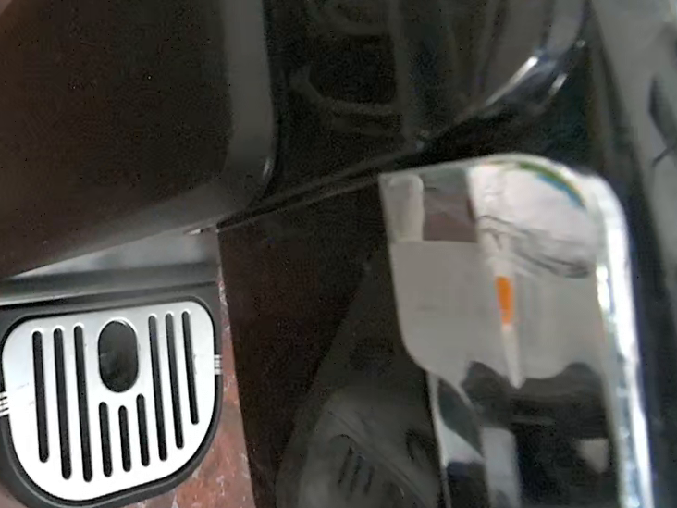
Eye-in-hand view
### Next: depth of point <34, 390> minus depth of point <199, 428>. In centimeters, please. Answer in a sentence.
I'd say -5.2 centimetres.

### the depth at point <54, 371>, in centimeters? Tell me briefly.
Maybe 23.0 centimetres.

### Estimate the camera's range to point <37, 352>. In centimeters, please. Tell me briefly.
22.6 centimetres or so.

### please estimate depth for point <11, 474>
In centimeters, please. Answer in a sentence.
It's about 22.1 centimetres away.

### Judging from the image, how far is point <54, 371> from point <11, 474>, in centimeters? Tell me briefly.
Looks like 3.8 centimetres.

